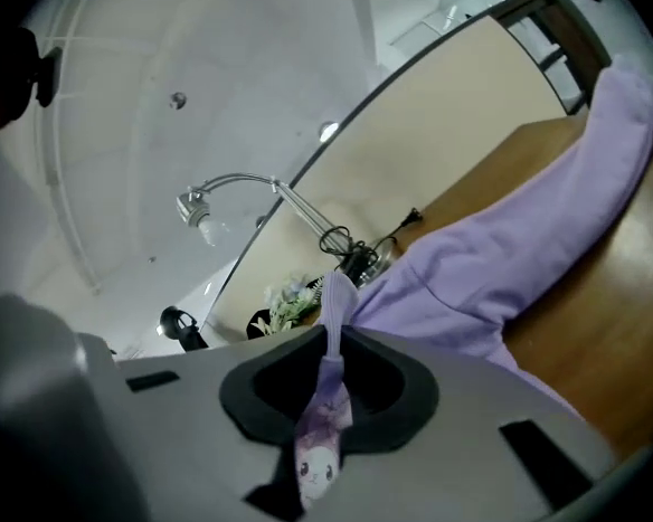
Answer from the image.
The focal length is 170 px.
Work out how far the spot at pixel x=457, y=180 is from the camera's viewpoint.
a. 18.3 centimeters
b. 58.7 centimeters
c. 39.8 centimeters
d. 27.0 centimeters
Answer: d
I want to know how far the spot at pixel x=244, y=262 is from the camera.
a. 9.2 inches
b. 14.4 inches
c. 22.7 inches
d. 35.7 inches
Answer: c
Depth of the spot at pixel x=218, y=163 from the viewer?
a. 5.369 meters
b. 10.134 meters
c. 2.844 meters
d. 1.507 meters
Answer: c
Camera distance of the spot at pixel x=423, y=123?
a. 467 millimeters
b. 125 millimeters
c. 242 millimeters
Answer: c
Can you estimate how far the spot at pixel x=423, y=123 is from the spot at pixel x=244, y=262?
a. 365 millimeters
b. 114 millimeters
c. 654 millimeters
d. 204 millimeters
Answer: c
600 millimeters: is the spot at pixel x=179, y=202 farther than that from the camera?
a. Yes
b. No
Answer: b
